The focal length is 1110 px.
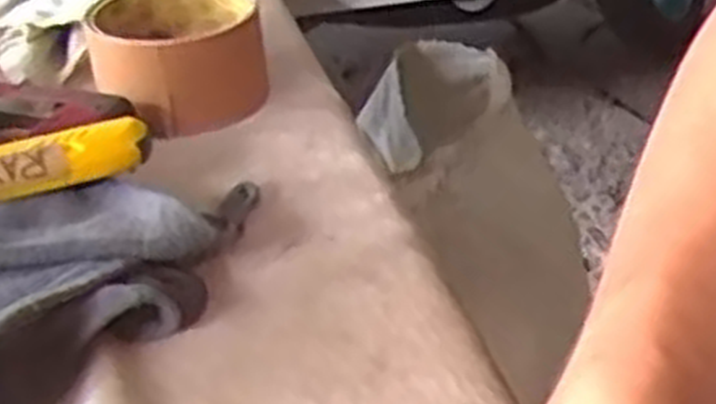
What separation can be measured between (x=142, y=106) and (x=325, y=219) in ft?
0.391

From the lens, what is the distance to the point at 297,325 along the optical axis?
414 millimetres

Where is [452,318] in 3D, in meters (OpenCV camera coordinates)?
(0.035, 0.044, 0.411)

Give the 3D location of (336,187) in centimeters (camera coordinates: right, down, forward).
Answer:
(-0.9, -0.6, 49.6)

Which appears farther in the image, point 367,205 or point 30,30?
point 30,30

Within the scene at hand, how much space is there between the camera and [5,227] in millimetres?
434

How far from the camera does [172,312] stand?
40.3 cm

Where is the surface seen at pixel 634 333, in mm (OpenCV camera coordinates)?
(60, 29, 236)

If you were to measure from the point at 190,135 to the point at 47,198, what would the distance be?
0.364 feet

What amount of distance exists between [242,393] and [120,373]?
1.70 inches

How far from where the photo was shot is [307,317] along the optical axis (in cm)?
41.8

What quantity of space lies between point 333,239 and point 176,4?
20.3 centimetres

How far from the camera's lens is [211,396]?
38.2 cm

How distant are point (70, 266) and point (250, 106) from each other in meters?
0.190

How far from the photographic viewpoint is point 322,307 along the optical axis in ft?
1.385

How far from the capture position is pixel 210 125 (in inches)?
22.00

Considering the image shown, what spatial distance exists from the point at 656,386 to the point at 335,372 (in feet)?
0.600

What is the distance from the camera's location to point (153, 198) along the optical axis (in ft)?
1.431

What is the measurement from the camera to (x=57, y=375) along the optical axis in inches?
15.26
